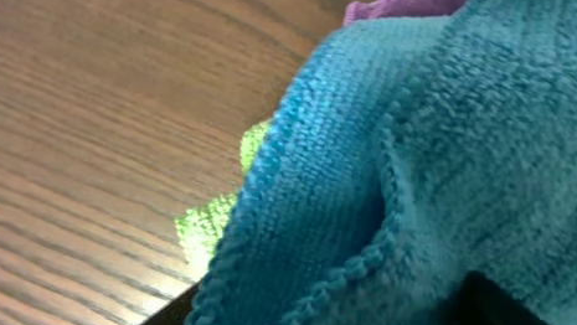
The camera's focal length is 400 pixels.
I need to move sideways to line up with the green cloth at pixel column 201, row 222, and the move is 5.0cm left.
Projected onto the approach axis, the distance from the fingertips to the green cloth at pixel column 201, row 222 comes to 4.5cm.
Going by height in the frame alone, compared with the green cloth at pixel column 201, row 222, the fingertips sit lower.
